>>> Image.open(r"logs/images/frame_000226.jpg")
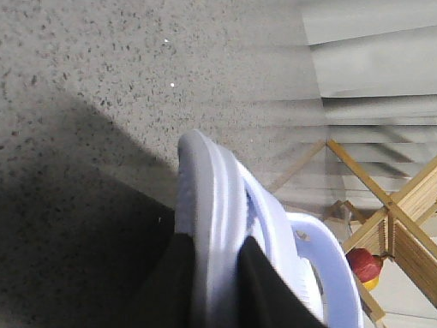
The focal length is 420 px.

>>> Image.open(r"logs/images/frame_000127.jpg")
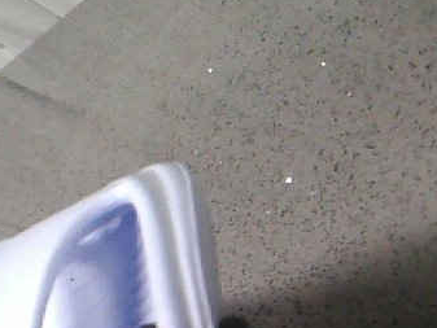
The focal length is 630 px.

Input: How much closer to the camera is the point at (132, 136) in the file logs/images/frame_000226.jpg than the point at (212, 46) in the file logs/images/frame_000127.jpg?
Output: 311mm
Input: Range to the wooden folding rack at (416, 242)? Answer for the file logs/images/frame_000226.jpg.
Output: about 903mm
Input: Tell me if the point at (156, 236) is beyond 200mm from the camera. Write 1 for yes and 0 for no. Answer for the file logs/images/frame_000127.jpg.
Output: 0
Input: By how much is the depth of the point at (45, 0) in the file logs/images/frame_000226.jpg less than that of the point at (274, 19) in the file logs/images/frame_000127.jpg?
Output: 317mm
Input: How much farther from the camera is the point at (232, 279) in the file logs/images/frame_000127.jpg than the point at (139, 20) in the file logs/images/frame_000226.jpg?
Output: 171mm
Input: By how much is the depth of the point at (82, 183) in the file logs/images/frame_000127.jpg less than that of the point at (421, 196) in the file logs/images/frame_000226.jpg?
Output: 435mm
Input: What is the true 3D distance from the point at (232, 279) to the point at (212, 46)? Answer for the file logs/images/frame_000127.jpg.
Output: about 221mm
